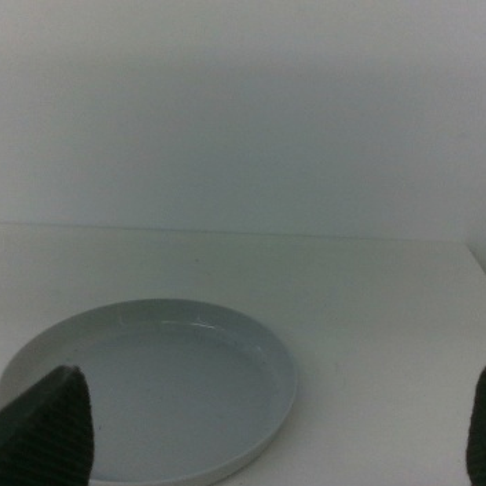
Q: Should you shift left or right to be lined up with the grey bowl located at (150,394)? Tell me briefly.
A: Should be left.
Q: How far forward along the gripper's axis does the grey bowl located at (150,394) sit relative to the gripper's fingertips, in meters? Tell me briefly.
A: 0.245 meters from the fingertips.
